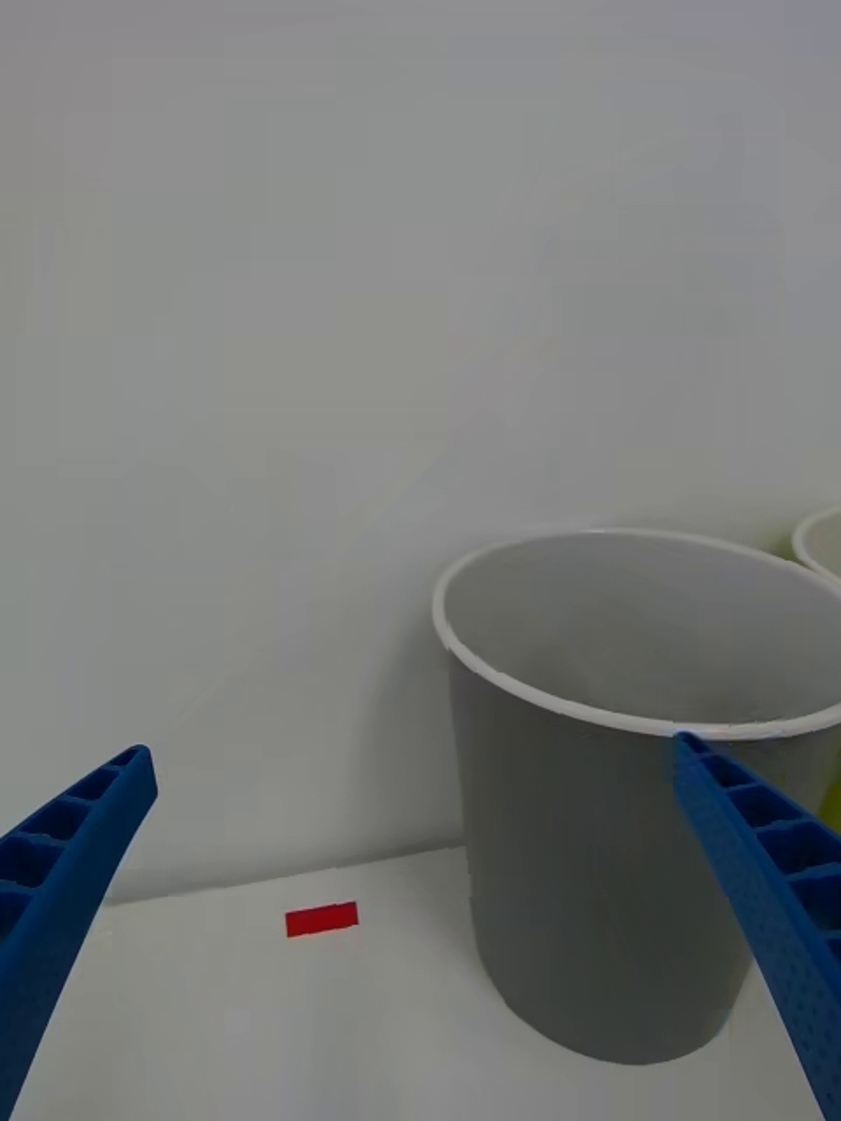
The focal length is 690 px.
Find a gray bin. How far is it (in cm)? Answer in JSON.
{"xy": [614, 860], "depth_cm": 28.9}
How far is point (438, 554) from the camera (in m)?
0.42
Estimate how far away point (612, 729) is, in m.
0.25
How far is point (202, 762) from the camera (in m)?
0.44
